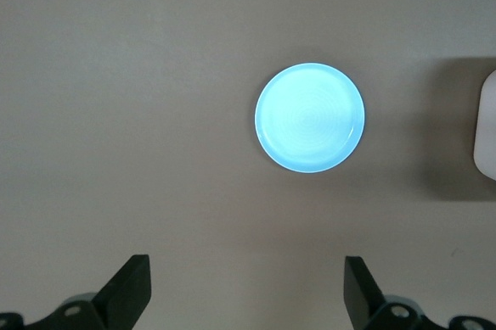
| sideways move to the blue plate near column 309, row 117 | Right: 3 in |
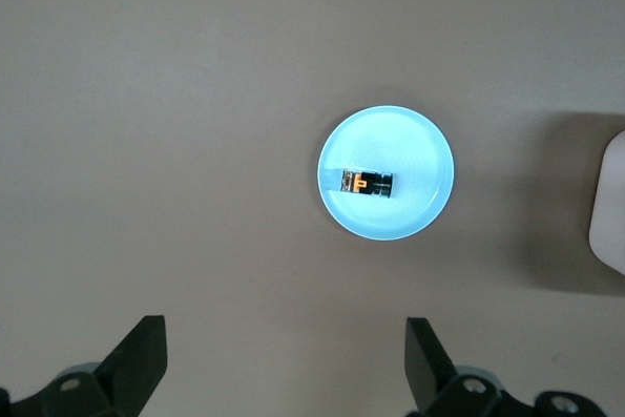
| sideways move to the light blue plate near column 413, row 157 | Right: 6 in |
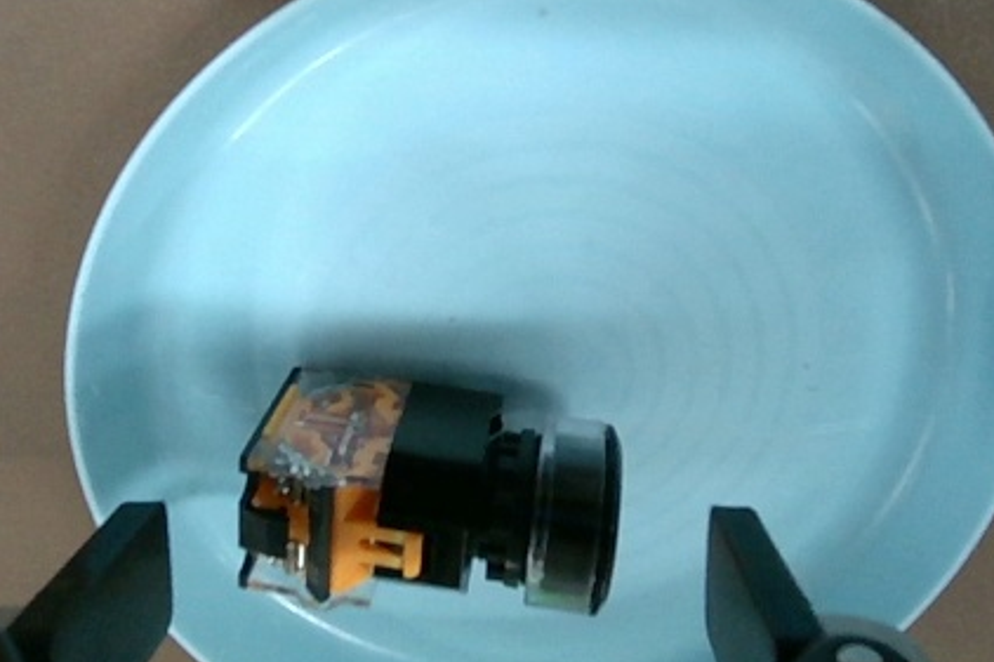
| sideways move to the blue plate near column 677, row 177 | Right: 2 in |
